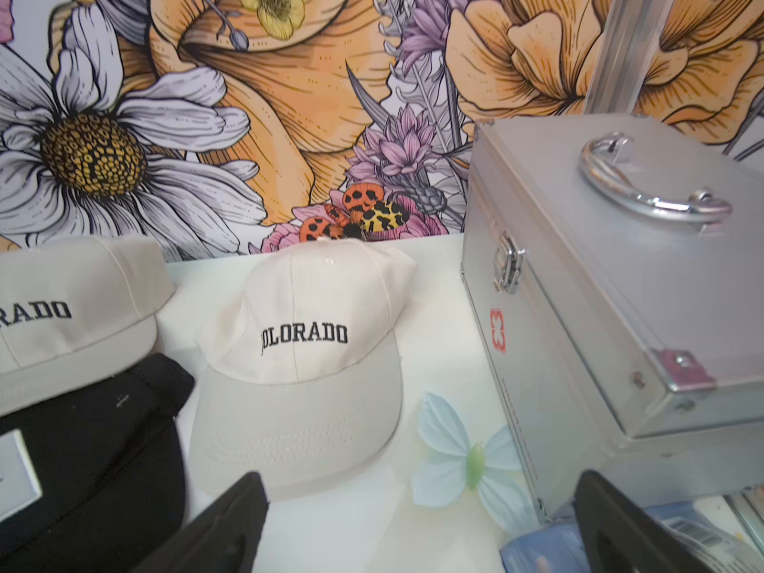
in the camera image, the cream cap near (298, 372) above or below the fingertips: above
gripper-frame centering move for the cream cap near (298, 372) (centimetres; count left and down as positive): 11, 9
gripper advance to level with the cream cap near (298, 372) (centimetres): 16
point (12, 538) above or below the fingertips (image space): below
